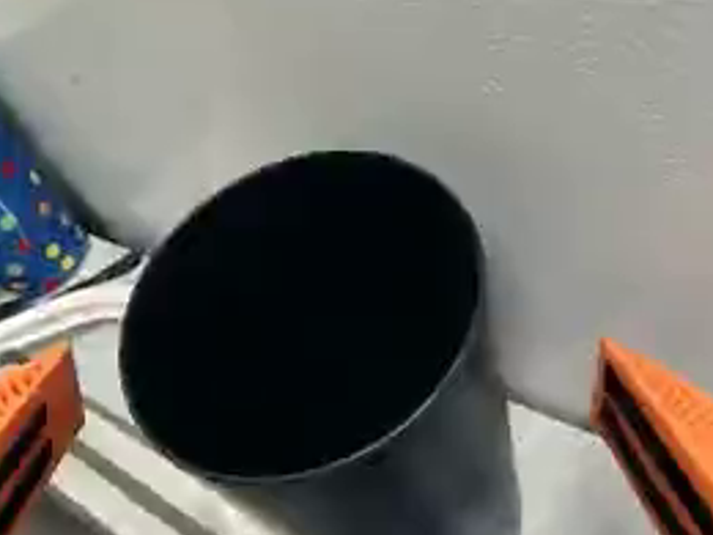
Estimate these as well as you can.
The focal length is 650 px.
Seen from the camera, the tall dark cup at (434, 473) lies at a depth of 15.2cm.
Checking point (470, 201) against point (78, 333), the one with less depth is point (470, 201).
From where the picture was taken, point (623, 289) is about 19.8cm away.
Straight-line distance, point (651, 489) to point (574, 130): 8.5cm.
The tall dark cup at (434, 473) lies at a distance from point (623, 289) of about 8.7cm.
